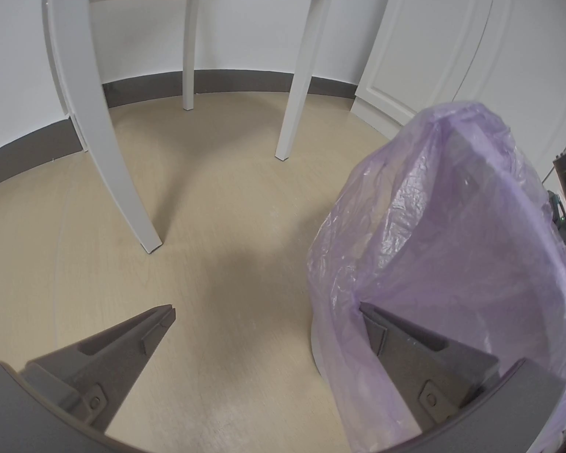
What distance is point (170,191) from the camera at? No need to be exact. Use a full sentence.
In camera coordinates, point (170,191) has a depth of 30 cm.

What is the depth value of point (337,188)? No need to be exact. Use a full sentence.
In this image, the depth of point (337,188) is roughly 42 cm.

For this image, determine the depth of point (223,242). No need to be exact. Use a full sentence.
The distance between the lens and point (223,242) is 27 cm.

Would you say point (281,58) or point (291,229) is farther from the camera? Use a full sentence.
Given point (281,58) and point (291,229), the farther one from the lens is point (281,58).

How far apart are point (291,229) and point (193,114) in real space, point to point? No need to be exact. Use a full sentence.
The real-world distance between point (291,229) and point (193,114) is approximately 47 cm.

